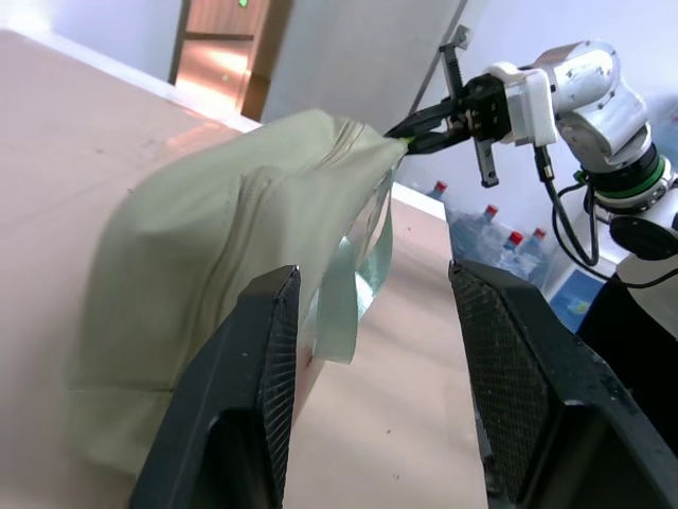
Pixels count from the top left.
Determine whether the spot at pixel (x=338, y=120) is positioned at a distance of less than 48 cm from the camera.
yes
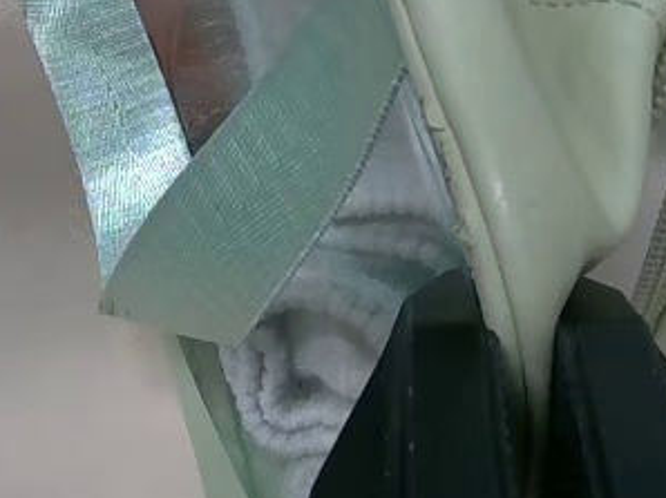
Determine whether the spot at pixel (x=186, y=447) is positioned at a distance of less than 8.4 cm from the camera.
no
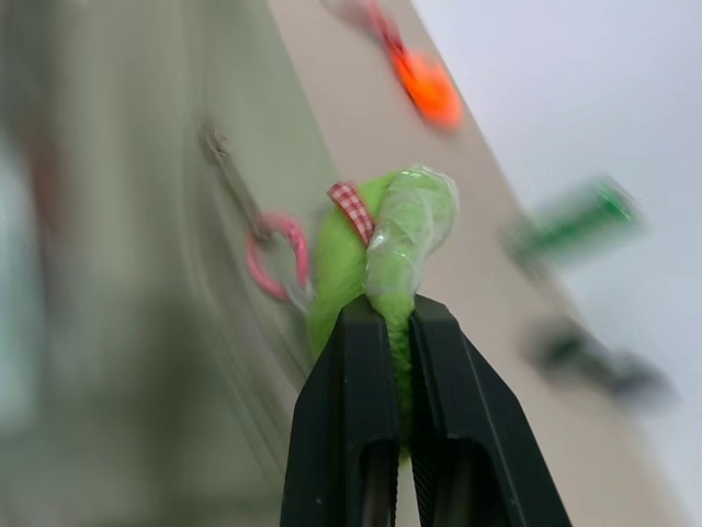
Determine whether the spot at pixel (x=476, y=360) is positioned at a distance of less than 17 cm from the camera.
yes
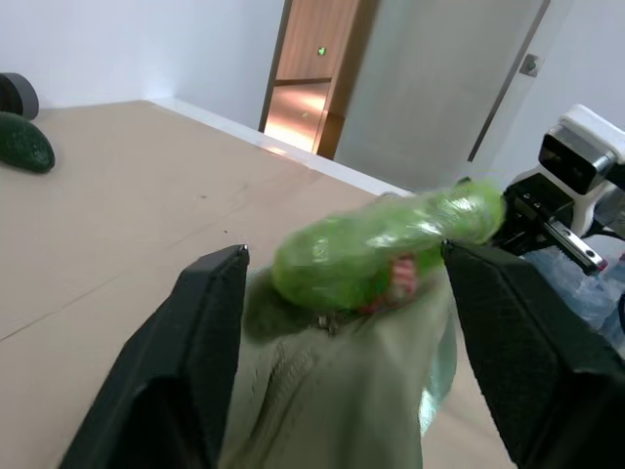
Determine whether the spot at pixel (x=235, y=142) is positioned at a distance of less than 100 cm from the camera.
yes
